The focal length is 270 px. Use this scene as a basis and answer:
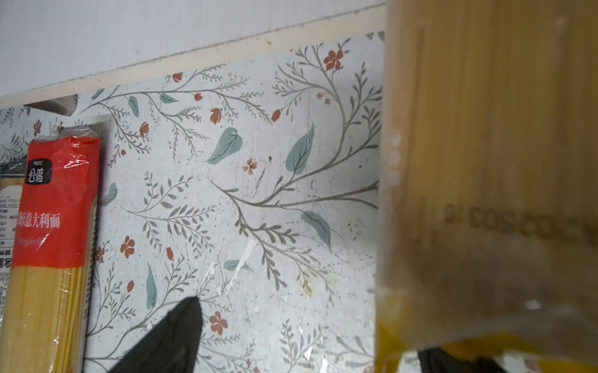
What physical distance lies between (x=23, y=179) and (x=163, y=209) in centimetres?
16.7

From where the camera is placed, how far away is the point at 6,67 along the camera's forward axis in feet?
0.680

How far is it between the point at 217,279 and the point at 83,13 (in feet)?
0.608

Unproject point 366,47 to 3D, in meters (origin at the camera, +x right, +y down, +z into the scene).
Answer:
(0.042, -0.081, 0.158)

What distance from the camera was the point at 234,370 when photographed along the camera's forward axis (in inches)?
7.44

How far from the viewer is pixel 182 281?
0.211 metres

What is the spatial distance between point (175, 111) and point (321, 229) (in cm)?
15.1

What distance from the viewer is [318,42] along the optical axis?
0.368 ft

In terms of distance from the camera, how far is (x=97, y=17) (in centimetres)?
16.3

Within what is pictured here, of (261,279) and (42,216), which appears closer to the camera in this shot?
(261,279)

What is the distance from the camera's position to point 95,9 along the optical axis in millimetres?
164

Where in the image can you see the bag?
[542,133]

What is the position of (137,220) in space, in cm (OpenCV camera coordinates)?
(-13.3, 2.5, 23.4)

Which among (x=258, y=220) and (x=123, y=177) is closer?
(x=258, y=220)

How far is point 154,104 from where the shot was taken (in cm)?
23.3

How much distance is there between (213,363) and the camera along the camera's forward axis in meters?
0.196

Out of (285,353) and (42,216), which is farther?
(42,216)

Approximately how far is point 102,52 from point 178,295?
0.528ft
